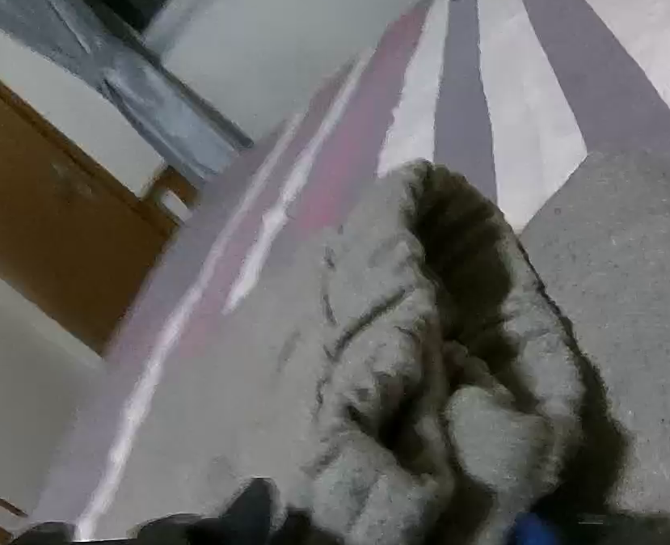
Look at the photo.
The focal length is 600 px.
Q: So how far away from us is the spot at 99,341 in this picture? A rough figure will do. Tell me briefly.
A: Somewhere near 2.5 m.
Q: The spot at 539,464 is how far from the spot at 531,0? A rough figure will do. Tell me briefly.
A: Close to 0.5 m.
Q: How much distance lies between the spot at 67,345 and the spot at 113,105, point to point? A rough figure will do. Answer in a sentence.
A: They're about 1.2 m apart.
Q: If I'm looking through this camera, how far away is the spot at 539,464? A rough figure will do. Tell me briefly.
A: 0.1 m or so.
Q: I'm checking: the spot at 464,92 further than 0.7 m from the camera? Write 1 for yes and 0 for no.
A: 0
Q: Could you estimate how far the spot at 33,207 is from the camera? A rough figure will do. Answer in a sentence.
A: The spot at 33,207 sits about 2.2 m away.
